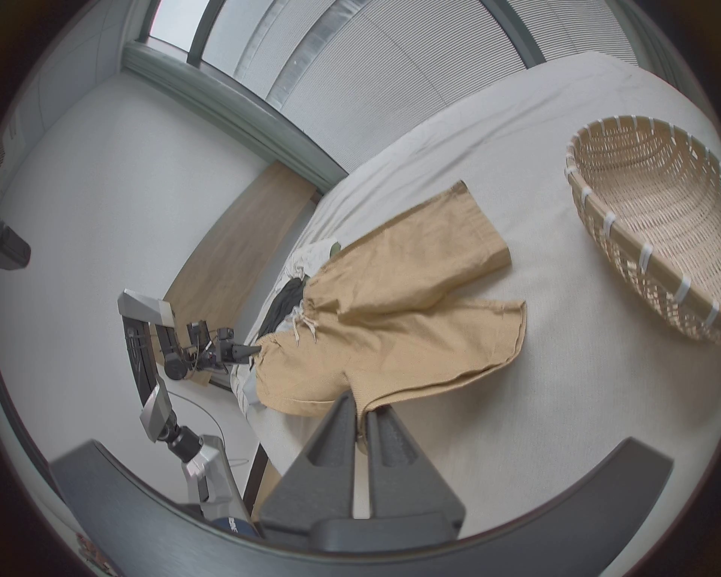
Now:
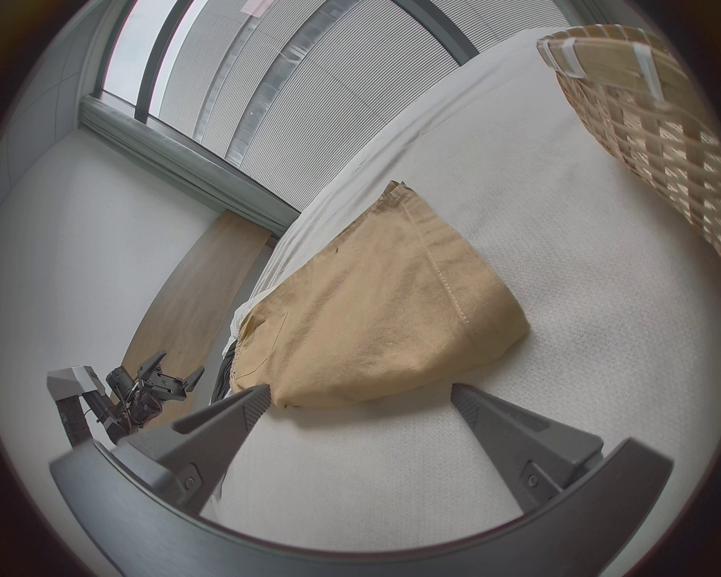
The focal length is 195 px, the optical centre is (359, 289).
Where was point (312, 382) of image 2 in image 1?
[415, 290]
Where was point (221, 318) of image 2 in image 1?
[266, 260]
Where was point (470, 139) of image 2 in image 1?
[519, 167]
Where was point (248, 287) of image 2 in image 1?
[292, 236]
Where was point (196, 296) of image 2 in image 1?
[244, 238]
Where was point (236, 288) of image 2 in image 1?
[281, 235]
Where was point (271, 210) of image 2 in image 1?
[321, 167]
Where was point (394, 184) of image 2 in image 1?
[461, 183]
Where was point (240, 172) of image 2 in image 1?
[294, 127]
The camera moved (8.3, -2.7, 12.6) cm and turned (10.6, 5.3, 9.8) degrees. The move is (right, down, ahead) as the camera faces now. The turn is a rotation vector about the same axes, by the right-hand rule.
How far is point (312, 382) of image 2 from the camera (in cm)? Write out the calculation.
In image 1: (415, 290)
Lens distortion: small
With the camera's turn undone = (415, 290) rotated by (-10.6, -5.3, -9.8) degrees = (399, 318)
Shift in x = 399 − 312 = 87 px
Pixels from centre = 399 − 359 = 40 px
Depth = (focal length × move right − pixels from centre × move ahead) ÷ shift = (195 × 8.3 − 40 × 12.6) ÷ 87 = (1618.5 − 504) ÷ 87 = 1114.5 ÷ 87 = 12.8 cm
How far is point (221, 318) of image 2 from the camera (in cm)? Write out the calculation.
In image 1: (266, 260)
Lens distortion: too large to triangulate
Estimated depth ≈ 91.1 cm
